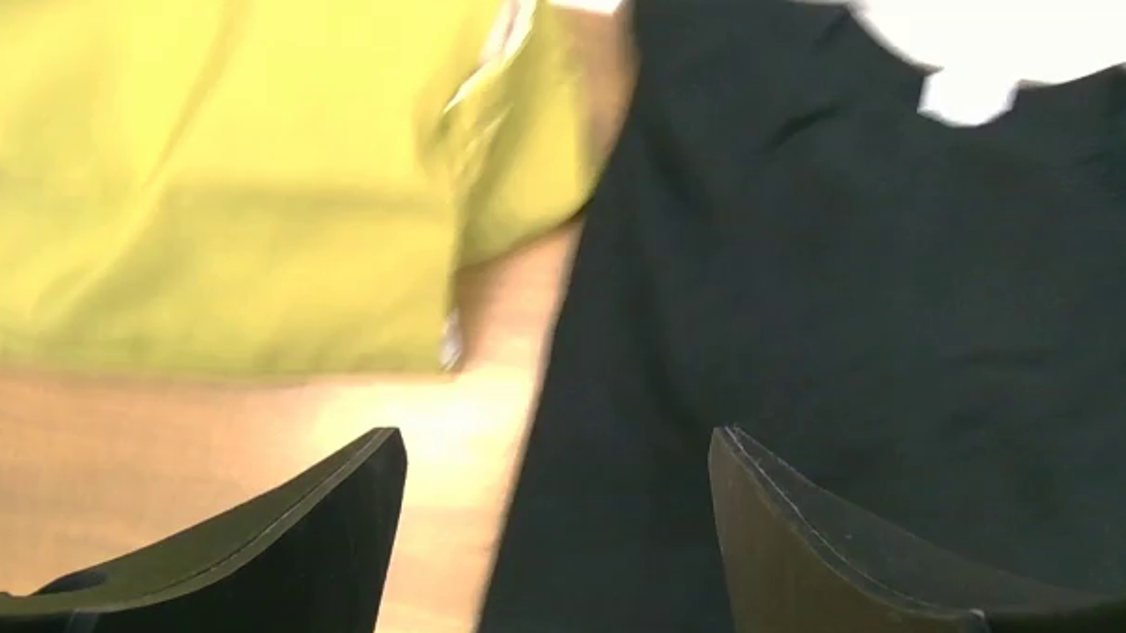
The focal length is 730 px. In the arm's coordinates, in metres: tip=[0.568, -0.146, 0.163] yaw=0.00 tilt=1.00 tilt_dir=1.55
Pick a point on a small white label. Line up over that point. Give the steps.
Small white label: at (960, 98)
Where the gripper would land: (563, 446)
Error right in the picture ≈ 0.165 m
Error up in the picture ≈ 0.142 m
Picture right, in the arm's axes = (cos(yaw), sin(yaw)) = (cos(0.00), sin(0.00)) = (1.000, 0.000)
Picture up, in the arm's axes = (-sin(yaw), cos(yaw)) = (0.000, 1.000)
Move = error right * picture right + error up * picture up = 0.165 * (1.000, 0.000) + 0.142 * (0.000, 1.000) = (0.165, 0.142) m
New position = tip + move = (0.568, -0.146) + (0.165, 0.142) = (0.733, -0.004) m
Distance to move = sqrt(0.165^2 + 0.142^2) = 0.218 m
Lined up before the move (within 0.02 m)? 0.218 >= 0.02, so no
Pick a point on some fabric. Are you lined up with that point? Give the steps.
Fabric: at (247, 176)
Where the gripper would land: (563, 446)
Error right in the picture ≈ -0.106 m
Error up in the picture ≈ 0.091 m
Picture right, in the arm's axes = (cos(yaw), sin(yaw)) = (cos(0.00), sin(0.00)) = (1.000, 0.000)
Picture up, in the arm's axes = (-sin(yaw), cos(yaw)) = (0.000, 1.000)
Move = error right * picture right + error up * picture up = -0.106 * (1.000, 0.000) + 0.091 * (0.000, 1.000) = (-0.106, 0.091) m
New position = tip + move = (0.568, -0.146) + (-0.106, 0.091) = (0.462, -0.055) m
Distance to move = sqrt((-0.106)^2 + 0.091^2) = 0.140 m
Lined up (within 0.02 m)? 0.140 >= 0.02, so no
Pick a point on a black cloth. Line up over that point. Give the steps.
Black cloth: at (927, 307)
Where the gripper would land: (563, 446)
Error right in the picture ≈ 0.145 m
Error up in the picture ≈ 0.054 m
Picture right, in the arm's axes = (cos(yaw), sin(yaw)) = (cos(0.00), sin(0.00)) = (1.000, 0.000)
Picture up, in the arm's axes = (-sin(yaw), cos(yaw)) = (0.000, 1.000)
Move = error right * picture right + error up * picture up = 0.145 * (1.000, 0.000) + 0.054 * (0.000, 1.000) = (0.145, 0.054) m
New position = tip + move = (0.568, -0.146) + (0.145, 0.054) = (0.713, -0.092) m
Distance to move = sqrt(0.145^2 + 0.054^2) = 0.155 m
Lined up before the move (within 0.02 m)? 0.155 >= 0.02, so no
